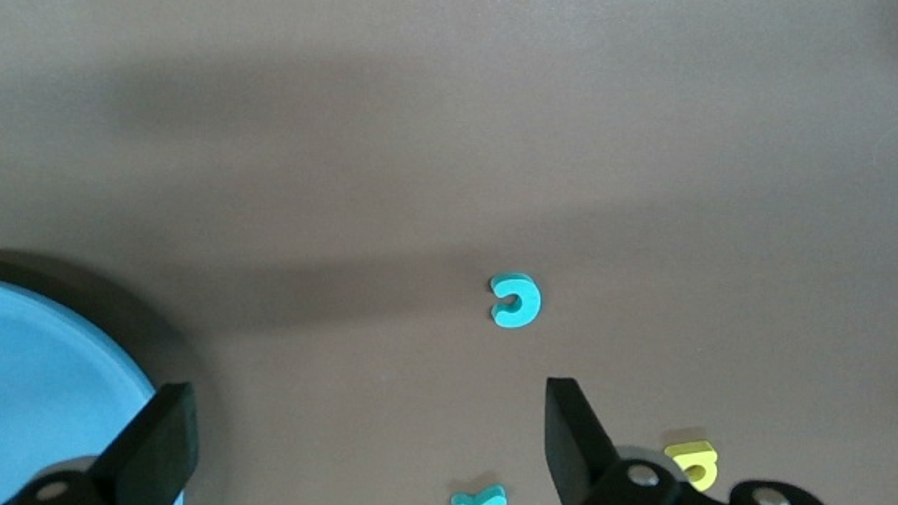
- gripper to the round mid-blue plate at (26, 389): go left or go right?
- Left
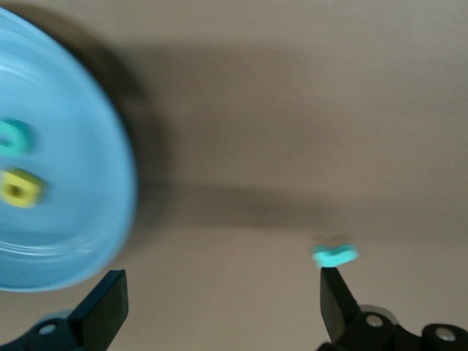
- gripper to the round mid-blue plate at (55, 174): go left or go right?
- Left
